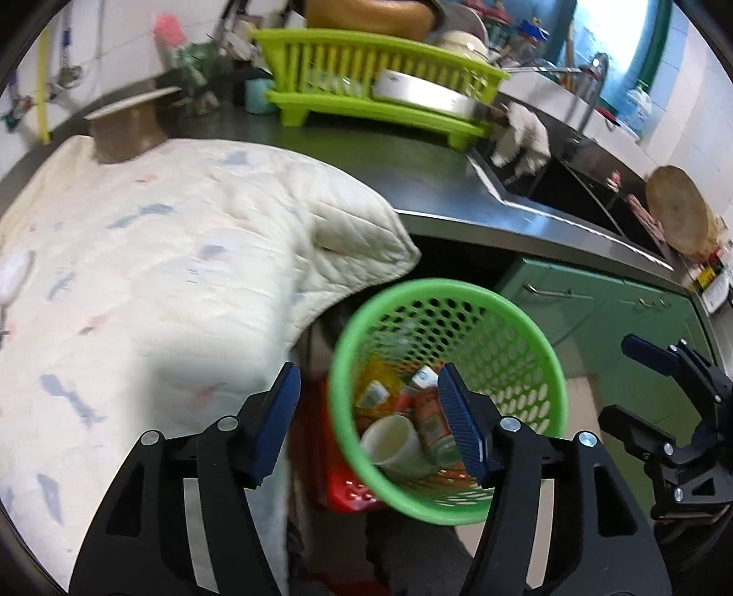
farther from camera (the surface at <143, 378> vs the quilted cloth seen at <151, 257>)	The quilted cloth seen at <151, 257>
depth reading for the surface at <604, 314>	528 mm
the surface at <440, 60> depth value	306 mm
